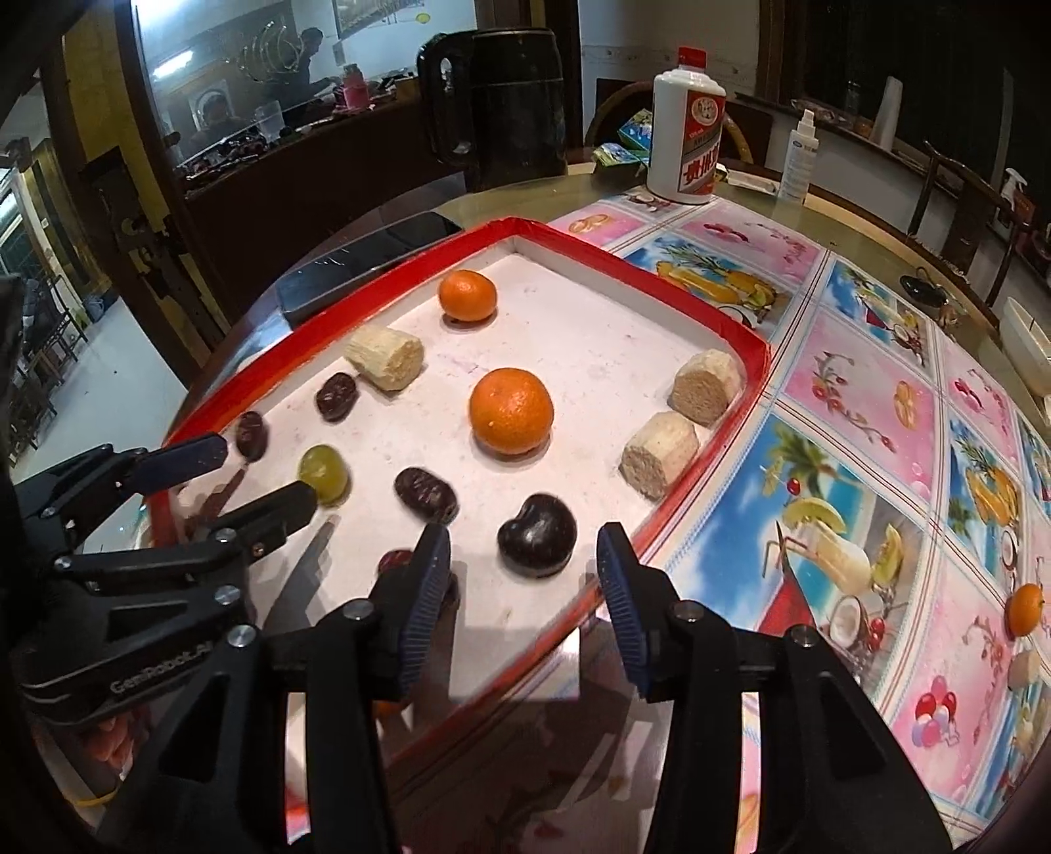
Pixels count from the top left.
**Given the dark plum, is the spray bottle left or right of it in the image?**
right

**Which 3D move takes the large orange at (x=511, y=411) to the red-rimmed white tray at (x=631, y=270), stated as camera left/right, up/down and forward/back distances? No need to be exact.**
7 cm right, 9 cm up and 6 cm forward

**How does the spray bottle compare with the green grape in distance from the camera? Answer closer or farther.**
farther

